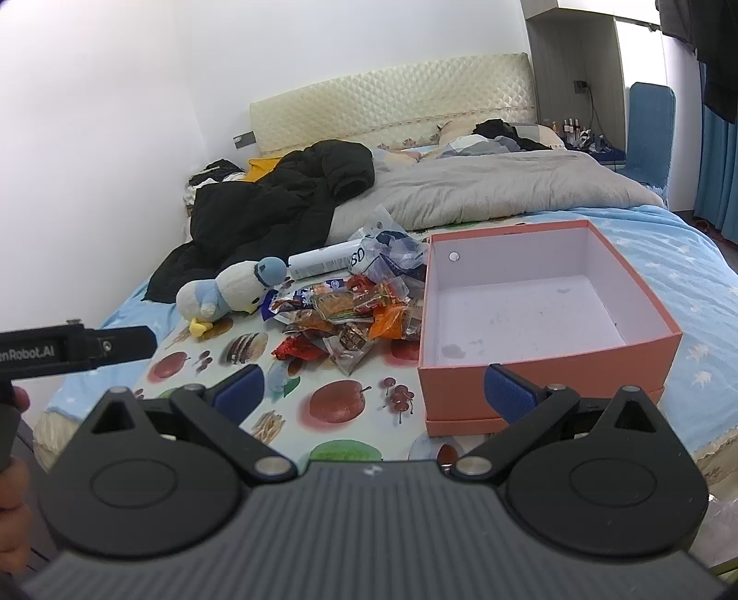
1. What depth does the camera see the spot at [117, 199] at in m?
Maybe 1.4 metres.
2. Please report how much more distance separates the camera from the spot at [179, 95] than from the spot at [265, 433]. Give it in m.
The spot at [179, 95] sits 1.4 metres further back.
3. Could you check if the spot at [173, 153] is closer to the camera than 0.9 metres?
Nope
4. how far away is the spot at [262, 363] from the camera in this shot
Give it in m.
0.6 metres, roughly.
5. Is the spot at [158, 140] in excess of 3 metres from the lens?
Nope
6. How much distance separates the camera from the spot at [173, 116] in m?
Approximately 1.8 metres.
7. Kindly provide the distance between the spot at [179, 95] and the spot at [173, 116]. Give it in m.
My estimate is 0.2 metres.
